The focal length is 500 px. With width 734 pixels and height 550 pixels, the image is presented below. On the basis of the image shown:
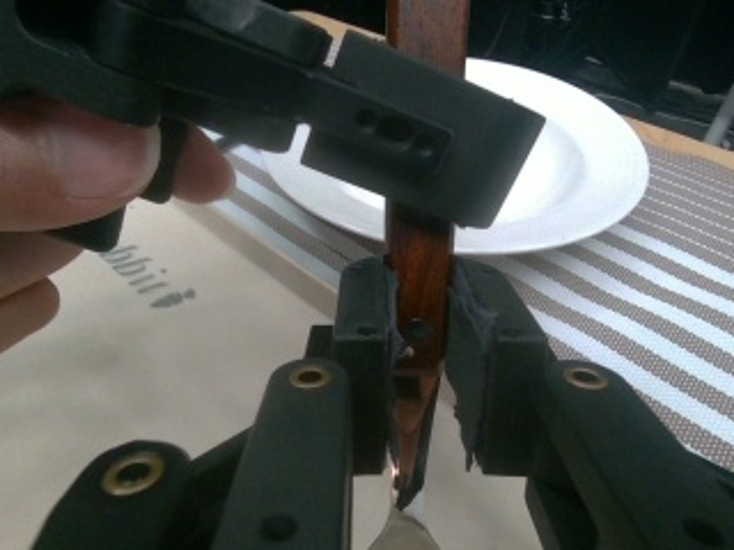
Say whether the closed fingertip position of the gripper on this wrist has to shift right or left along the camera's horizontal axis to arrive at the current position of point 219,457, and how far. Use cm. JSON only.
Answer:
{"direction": "left", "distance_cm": 2.9}

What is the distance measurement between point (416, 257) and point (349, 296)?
15 millimetres

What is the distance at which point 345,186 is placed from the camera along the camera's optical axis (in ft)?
0.89

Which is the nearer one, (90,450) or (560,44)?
(90,450)

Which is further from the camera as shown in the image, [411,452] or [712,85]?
[712,85]

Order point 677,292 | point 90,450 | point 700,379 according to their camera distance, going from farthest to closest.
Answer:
point 677,292, point 700,379, point 90,450

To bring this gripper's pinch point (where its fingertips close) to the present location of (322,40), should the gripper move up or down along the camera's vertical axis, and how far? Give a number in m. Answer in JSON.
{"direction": "up", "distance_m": 0.039}

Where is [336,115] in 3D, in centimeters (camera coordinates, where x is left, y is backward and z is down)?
(0.4, -6.4, -2.1)

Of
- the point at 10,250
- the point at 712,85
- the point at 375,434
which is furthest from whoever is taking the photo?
the point at 712,85

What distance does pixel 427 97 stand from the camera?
67 mm

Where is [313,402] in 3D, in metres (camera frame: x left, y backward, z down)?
(0.007, -0.064, 0.016)

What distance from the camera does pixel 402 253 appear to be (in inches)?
3.50

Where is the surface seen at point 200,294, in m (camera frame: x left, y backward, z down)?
(0.078, -0.235, 0.009)

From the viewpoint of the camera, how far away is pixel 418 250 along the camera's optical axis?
8.8 cm

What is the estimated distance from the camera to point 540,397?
7.0cm

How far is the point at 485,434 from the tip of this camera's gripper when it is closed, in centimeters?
4.2

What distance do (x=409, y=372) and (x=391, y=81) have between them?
5.1cm

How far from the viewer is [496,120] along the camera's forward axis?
70 mm

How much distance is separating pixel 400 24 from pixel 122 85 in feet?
0.15

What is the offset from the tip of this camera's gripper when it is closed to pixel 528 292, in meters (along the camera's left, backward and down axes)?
(-0.069, -0.129, 0.002)

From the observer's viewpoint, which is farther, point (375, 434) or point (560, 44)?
point (560, 44)

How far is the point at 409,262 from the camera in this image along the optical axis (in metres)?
0.09

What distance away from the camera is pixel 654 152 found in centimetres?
35.7

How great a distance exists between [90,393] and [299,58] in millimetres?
177

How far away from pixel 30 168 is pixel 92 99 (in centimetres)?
2.1

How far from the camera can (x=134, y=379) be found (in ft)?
0.66
